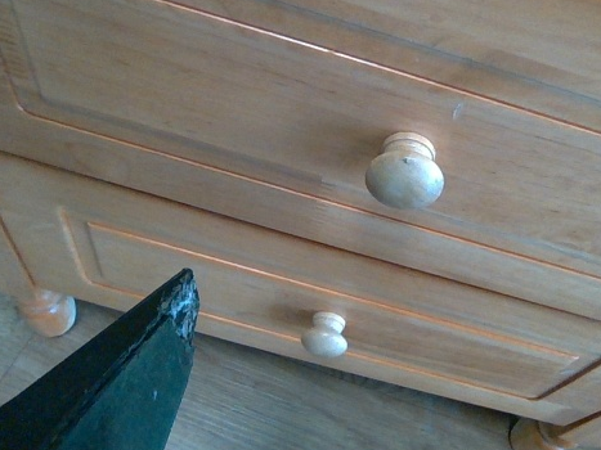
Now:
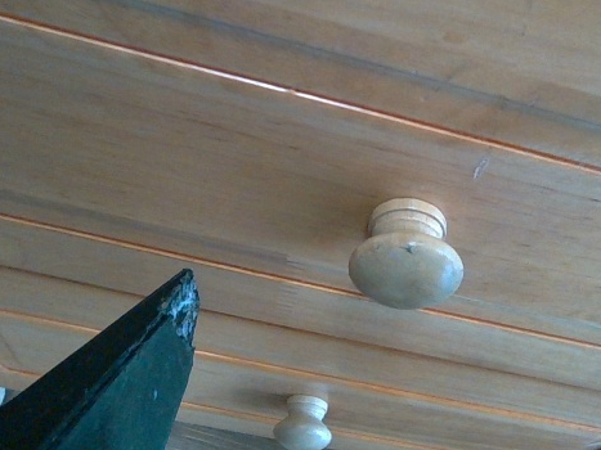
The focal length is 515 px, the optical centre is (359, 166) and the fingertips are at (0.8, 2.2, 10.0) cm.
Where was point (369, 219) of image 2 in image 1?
[381, 147]
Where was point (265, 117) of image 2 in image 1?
[313, 69]
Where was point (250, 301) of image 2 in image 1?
[290, 217]
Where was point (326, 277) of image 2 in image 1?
[349, 196]
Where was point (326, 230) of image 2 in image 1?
[351, 157]
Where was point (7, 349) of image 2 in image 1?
[95, 262]
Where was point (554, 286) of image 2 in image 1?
[516, 208]
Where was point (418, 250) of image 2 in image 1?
[412, 162]
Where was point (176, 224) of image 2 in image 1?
[244, 149]
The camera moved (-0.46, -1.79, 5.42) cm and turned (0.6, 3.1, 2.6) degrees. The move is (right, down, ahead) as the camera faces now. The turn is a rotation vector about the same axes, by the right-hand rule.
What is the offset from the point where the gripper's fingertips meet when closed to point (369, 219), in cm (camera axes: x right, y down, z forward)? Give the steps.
Match in image 1: (381, 147)
Lens distortion: small
With the camera's turn undone = (381, 147) rotated by (-0.6, -3.1, -2.6) degrees = (352, 152)
Parallax in y = 152 - 219 = -67 px
Pixels from centre = 152 - 166 = -14 px
Depth = (focal length * move down - pixels from centre * move ahead) / parallax = (515 * (-1.79) - (-14) * 5.42) / (-67) = (-921.85 - (-75.88)) / (-67) = -845.97 / (-67) = 12.6 cm
Right of the camera = (x - centre x) * depth / focal length = (369 - 359) * 12.6 / 515 = 0.2 cm
Down from the camera = (y - centre y) * depth / focal length = (219 - 166) * 12.6 / 515 = 1.3 cm
From the fingertips = (right, down, depth) - fingertips = (0.2, 1.3, 12.6) - (0.8, 2.2, 10.0) = (-0.6, -0.9, 2.6) cm
Would closing now pinch that exact spot? no
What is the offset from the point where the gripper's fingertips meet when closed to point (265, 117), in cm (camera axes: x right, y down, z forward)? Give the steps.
Match in image 1: (313, 69)
Lens distortion: small
With the camera's turn undone = (313, 69) rotated by (-0.6, -3.1, -2.6) degrees = (281, 77)
Parallax in y = 77 - 117 = -40 px
Pixels from centre = 77 - 166 = -89 px
Depth = (focal length * move down - pixels from centre * move ahead) / parallax = (515 * (-1.79) - (-89) * 5.42) / (-40) = (-921.85 - (-482.38)) / (-40) = -439.47 / (-40) = 11.0 cm
Right of the camera = (x - centre x) * depth / focal length = (265 - 359) * 11.0 / 515 = -2.0 cm
Down from the camera = (y - centre y) * depth / focal length = (117 - 166) * 11.0 / 515 = -1.0 cm
From the fingertips = (right, down, depth) - fingertips = (-2.0, -1.0, 11.0) - (0.8, 2.2, 10.0) = (-2.8, -3.2, 1.0) cm
Would closing now pinch that exact spot? no
